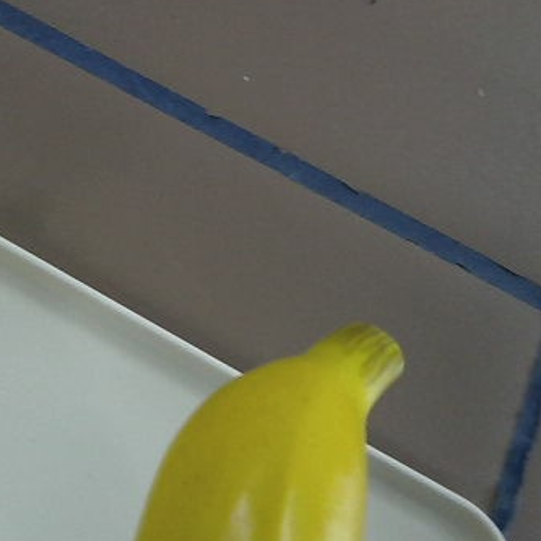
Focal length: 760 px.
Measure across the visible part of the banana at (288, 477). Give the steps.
Actual span ≈ 4.2 cm
Edges: (165, 455), (365, 491)
Span in pixels = sqrt((365 - 165)^2 + (491 - 455)^2) = 203 px
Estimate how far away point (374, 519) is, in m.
0.283
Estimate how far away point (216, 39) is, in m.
0.313
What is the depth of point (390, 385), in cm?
29.7
